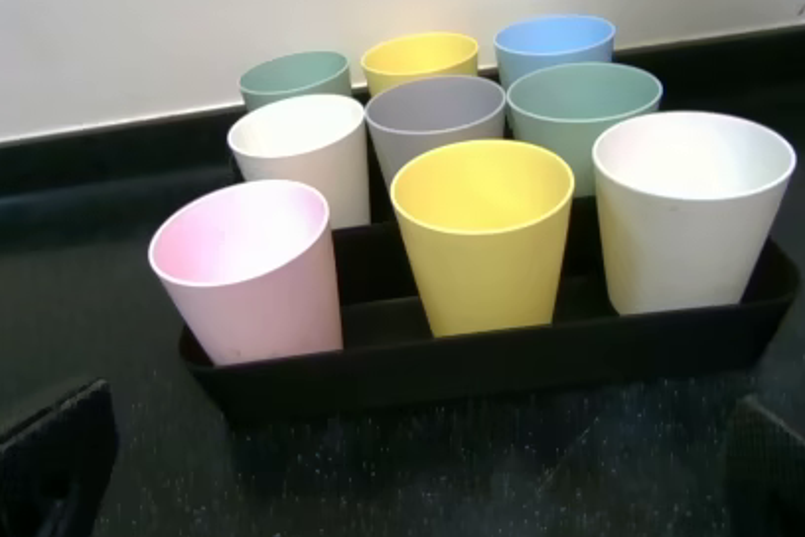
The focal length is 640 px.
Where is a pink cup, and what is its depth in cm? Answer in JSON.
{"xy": [243, 245], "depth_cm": 31.3}
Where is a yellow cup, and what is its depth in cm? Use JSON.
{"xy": [480, 194], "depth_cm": 32.6}
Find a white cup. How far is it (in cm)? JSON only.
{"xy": [695, 168], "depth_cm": 31.8}
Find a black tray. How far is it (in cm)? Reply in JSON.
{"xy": [401, 366], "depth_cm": 28.3}
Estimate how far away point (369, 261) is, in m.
0.354
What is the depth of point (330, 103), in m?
0.407
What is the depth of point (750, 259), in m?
0.285
